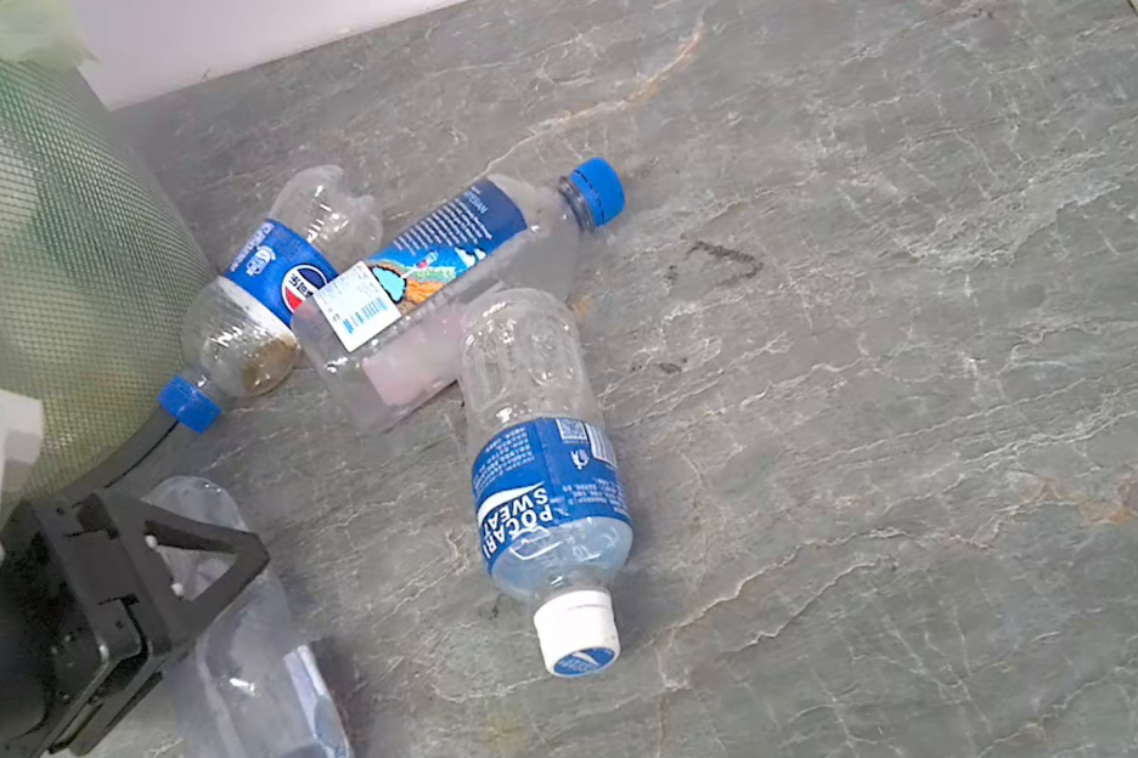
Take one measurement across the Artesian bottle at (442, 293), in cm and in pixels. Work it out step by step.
True span ≈ 17.7 cm
Opposite edges: (327, 380), (612, 167)
Span in the image = √((612 − 327)² + (380 − 167)²) = 356 px
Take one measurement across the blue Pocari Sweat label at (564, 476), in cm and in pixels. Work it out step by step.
True span ≈ 5.9 cm
Opposite edges: (477, 505), (614, 460)
Span in the image = √((614 − 477)² + (505 − 460)²) = 144 px
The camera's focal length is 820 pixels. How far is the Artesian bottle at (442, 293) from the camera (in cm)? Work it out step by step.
Distance = focal length × true span ÷ span in the image = 820 × 17.7 ÷ 356 = 40.8 cm
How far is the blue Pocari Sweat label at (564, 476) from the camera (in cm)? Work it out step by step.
Distance = focal length × true span ÷ span in the image = 820 × 5.9 ÷ 144 = 33.6 cm
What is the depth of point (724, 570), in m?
0.352
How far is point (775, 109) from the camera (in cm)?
47.2
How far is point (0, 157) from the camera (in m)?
0.362
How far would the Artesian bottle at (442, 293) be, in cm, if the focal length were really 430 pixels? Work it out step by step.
Distance = focal length × true span ÷ span in the image = 430 × 17.7 ÷ 356 = 21.4 cm
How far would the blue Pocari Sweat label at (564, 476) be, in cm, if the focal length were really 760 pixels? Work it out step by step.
Distance = focal length × true span ÷ span in the image = 760 × 5.9 ÷ 144 = 31.1 cm
